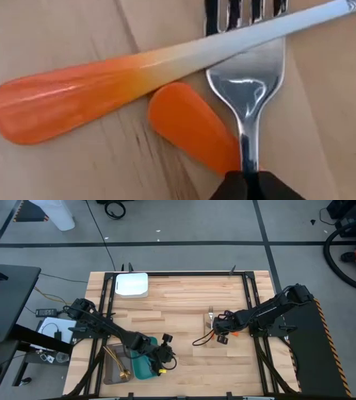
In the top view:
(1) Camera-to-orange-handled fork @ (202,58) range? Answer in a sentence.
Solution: By my estimate, the orange-handled fork @ (202,58) is 10.5 cm from the camera.
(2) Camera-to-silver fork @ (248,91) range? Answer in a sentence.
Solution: The silver fork @ (248,91) appears at a camera distance of 10.5 cm.
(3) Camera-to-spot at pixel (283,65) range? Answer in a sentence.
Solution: The image puts the spot at pixel (283,65) at a depth of 10.5 cm.
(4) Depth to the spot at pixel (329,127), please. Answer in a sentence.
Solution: The camera is separated from the spot at pixel (329,127) by 10.7 cm.
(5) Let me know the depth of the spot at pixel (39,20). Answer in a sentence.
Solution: Relative to the camera, the spot at pixel (39,20) sits at a depth of 11.0 cm.
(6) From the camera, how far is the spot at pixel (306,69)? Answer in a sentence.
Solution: By my estimate, the spot at pixel (306,69) is 10.7 cm from the camera.
